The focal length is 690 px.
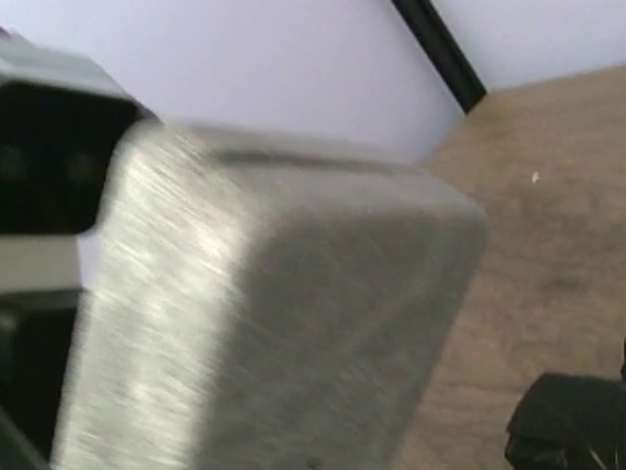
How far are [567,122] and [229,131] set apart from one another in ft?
1.988

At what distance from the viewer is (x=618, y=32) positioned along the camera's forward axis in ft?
2.251

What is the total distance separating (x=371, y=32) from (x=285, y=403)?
31.39 inches

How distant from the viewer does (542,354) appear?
0.422 meters

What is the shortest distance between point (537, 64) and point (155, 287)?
78.1cm

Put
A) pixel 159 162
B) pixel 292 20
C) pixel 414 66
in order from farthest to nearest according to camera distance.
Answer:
1. pixel 414 66
2. pixel 292 20
3. pixel 159 162

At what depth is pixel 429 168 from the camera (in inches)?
31.05

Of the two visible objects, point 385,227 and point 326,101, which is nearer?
point 385,227

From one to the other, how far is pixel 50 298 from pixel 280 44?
661 millimetres

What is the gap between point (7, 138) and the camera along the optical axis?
15.8 centimetres

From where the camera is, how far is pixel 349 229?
0.328 feet

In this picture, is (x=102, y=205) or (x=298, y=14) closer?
(x=102, y=205)

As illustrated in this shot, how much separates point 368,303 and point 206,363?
0.029 m

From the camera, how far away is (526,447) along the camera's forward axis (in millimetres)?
328

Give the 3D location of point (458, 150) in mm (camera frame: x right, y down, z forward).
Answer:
(163, -93, 775)

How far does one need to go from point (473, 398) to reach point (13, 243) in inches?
12.74

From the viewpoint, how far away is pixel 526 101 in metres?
0.754

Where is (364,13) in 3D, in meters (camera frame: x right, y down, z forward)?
(0.063, -0.263, 0.847)

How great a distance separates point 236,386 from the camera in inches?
3.82

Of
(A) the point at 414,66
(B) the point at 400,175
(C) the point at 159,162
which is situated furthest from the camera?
(A) the point at 414,66

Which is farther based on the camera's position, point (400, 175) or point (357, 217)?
point (400, 175)

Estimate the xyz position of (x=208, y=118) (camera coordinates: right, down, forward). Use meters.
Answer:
(-0.113, -0.124, 0.769)

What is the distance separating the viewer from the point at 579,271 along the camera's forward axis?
46.1 cm
